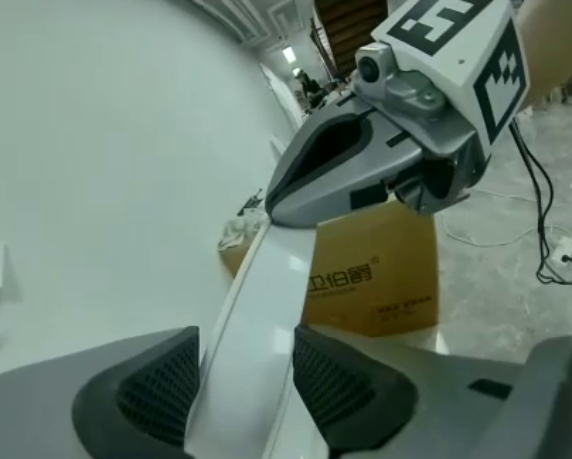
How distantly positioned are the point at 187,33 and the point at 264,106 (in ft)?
4.54

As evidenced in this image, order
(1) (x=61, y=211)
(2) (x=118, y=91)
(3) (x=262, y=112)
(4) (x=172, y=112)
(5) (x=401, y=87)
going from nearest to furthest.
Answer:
1. (5) (x=401, y=87)
2. (1) (x=61, y=211)
3. (2) (x=118, y=91)
4. (4) (x=172, y=112)
5. (3) (x=262, y=112)

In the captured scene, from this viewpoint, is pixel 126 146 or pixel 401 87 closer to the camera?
pixel 401 87

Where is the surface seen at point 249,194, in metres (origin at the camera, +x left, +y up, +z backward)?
(0.226, 0.221, -1.331)

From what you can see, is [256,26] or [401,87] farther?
[256,26]

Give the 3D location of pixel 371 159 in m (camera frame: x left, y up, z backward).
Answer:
(-0.049, 0.039, -0.118)

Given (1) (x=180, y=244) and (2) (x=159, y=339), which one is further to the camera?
(1) (x=180, y=244)

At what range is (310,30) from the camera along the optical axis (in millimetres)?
3482

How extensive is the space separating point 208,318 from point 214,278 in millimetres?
161

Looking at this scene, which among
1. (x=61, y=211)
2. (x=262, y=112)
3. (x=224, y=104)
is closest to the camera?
(x=61, y=211)

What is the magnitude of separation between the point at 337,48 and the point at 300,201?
5.04 metres

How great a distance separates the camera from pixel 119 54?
0.58 m

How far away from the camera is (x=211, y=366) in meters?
0.09

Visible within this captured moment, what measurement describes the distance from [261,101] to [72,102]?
243.2 centimetres

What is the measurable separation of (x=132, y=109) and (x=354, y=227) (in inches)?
36.20

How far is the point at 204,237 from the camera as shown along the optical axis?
2.703ft

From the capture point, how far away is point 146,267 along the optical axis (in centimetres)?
54.0

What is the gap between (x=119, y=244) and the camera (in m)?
0.48

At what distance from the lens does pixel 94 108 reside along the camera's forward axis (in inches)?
18.12

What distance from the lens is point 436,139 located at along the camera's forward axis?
0.322ft

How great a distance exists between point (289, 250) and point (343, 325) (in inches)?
37.29

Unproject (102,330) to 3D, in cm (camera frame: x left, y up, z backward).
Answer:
(42.3, -25.1, -36.8)

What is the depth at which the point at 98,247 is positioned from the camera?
1.366 ft
